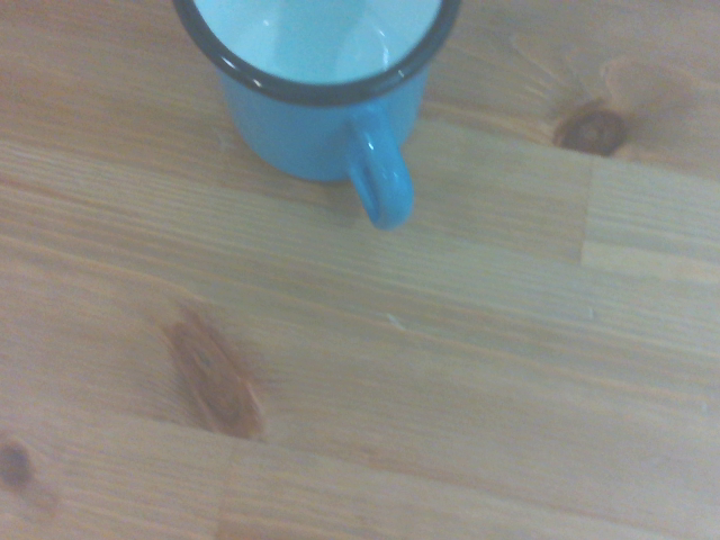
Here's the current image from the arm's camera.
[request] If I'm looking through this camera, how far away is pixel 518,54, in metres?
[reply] Roughly 0.297 metres.
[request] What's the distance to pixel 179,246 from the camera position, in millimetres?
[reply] It's roughly 272 millimetres from the lens.
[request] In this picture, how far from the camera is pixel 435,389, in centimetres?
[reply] I'd estimate 26.4 centimetres.
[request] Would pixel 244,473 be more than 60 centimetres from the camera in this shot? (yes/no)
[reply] no
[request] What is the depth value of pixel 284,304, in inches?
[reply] Around 10.6 inches.
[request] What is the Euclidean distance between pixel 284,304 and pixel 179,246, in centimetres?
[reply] ~4.8 centimetres
